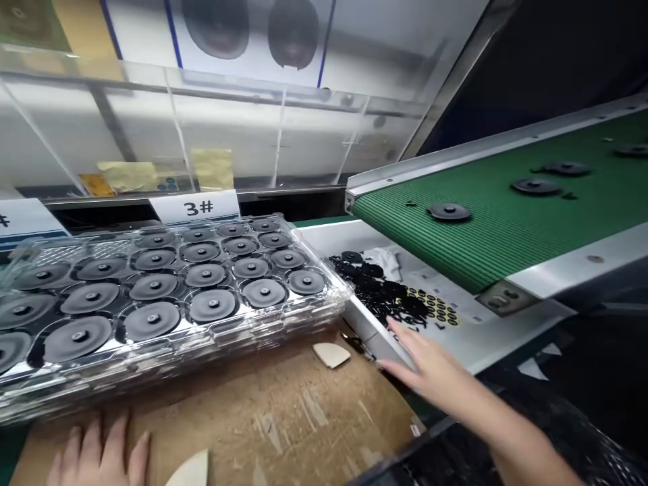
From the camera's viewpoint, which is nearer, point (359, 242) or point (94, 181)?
point (94, 181)

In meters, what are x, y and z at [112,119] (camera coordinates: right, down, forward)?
(-0.382, -0.299, 0.317)

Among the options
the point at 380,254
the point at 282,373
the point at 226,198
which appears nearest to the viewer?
the point at 282,373

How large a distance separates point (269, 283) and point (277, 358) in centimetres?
19.2

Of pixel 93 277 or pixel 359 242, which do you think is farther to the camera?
pixel 359 242

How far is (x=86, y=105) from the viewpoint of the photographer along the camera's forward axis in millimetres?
288

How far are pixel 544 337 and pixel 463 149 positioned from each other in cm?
60.0

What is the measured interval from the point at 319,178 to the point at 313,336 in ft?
1.859

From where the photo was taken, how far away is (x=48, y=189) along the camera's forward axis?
1.111 feet

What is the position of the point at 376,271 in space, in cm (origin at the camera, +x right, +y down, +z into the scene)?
(14.2, 10.4, 62.5)

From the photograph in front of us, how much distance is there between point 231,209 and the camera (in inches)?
22.43

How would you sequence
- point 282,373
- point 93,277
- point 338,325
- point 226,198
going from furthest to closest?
point 226,198 → point 338,325 → point 282,373 → point 93,277

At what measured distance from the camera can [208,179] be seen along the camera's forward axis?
48.2 centimetres

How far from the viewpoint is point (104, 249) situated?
330 millimetres

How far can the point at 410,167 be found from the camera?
552mm

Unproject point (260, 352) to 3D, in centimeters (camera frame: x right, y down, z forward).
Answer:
(-11.5, 26.2, 36.2)

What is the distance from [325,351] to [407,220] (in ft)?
1.144

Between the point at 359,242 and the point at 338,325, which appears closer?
the point at 338,325

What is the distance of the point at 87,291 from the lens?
0.793ft

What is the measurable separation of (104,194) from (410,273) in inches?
32.13

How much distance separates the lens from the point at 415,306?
539 mm

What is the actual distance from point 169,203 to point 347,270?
514mm

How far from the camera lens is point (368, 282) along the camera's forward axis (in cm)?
56.9
